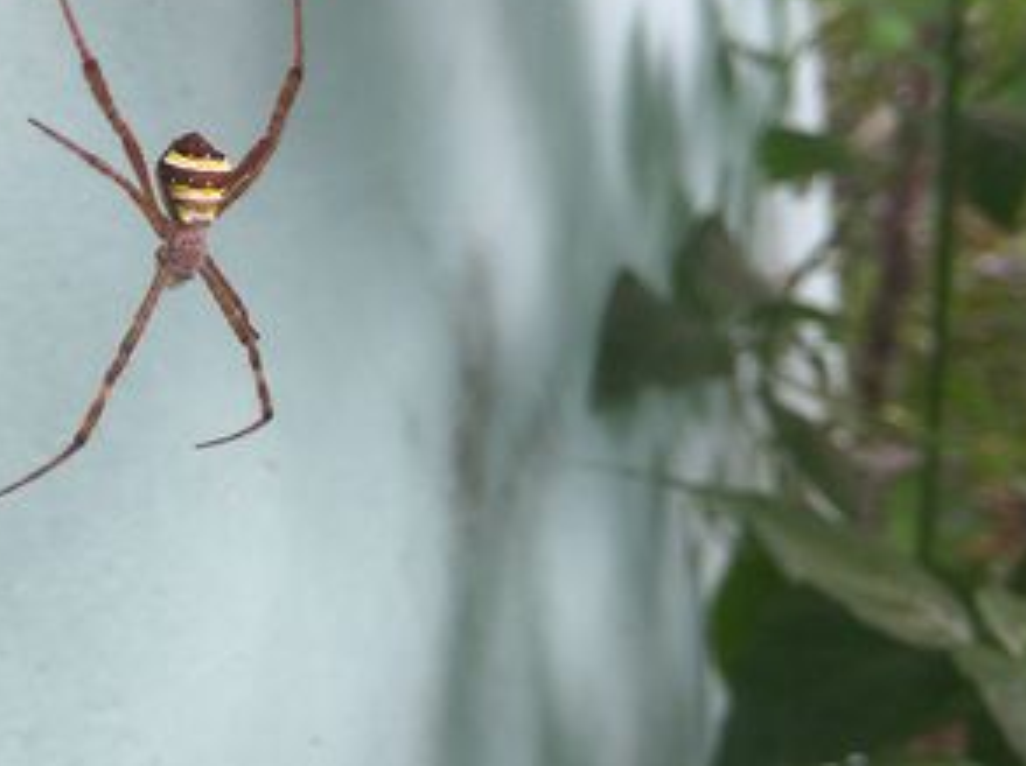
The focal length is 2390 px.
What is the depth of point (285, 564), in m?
0.445
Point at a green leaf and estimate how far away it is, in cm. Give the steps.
Position in the image: (856, 571)
Edge pixels: (712, 494), (971, 638)
Size in pixels = √((971 − 712)² + (638 − 494)²) = 296 px
Physical size ≈ 6.0 cm
Depth = focal length × physical size / size in pixels = 2390 × 6.0 / 296 = 48.4 cm
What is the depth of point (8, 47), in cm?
35.6
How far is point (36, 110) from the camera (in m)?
0.363
